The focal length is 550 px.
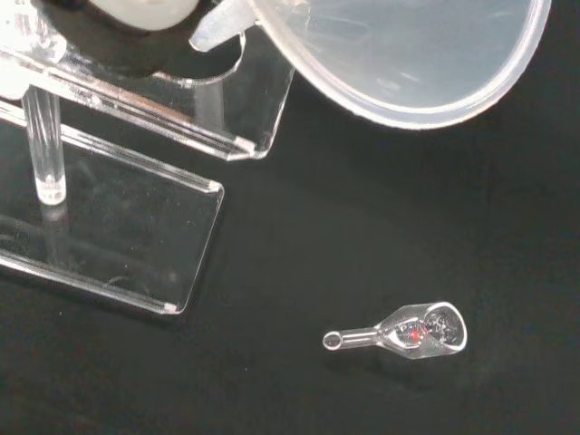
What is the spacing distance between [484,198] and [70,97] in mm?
357

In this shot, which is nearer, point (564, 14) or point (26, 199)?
point (26, 199)

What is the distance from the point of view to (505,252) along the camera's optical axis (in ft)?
1.45

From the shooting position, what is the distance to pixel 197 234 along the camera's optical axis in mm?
360

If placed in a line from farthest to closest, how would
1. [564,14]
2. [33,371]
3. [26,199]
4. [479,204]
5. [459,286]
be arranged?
1. [564,14]
2. [479,204]
3. [459,286]
4. [26,199]
5. [33,371]

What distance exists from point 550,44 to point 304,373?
0.43 m

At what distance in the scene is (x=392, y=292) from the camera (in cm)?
39.2

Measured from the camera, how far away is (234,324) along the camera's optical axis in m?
0.35

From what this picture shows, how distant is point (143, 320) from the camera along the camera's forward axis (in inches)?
12.95

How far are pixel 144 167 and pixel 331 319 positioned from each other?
0.523 ft

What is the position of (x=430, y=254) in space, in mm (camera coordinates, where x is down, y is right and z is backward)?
(27, 103, -416)

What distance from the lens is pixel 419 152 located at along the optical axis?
450mm

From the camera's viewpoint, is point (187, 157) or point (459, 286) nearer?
point (187, 157)

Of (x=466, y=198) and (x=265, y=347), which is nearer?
(x=265, y=347)

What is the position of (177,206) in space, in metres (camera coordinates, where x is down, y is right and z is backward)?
(-0.008, -0.076, -0.363)

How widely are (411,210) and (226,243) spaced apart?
150 mm

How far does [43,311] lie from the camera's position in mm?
313

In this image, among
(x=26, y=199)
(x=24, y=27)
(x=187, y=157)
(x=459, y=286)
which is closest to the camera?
(x=24, y=27)

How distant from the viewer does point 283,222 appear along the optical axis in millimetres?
385

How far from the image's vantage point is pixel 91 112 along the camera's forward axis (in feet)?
1.21

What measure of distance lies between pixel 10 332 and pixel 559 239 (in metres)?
0.41

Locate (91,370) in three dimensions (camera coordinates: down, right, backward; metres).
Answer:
(0.084, -0.111, -0.310)

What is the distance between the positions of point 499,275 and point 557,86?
227mm
